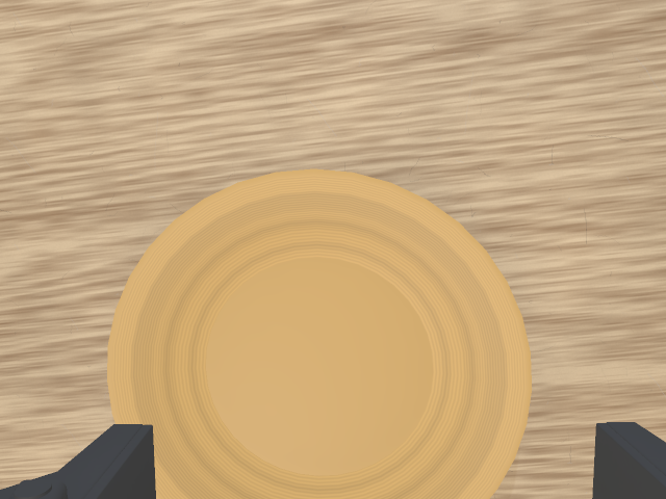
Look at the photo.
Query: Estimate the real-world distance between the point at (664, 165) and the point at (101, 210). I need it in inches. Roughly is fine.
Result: 12 inches.
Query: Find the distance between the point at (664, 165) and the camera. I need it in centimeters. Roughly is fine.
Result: 29 centimeters.
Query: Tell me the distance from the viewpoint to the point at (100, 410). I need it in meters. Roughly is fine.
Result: 0.32 meters.
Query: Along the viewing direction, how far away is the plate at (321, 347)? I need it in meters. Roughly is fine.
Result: 0.31 meters.
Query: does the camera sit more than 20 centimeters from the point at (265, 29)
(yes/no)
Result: Yes.
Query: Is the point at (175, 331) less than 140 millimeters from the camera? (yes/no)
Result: No.
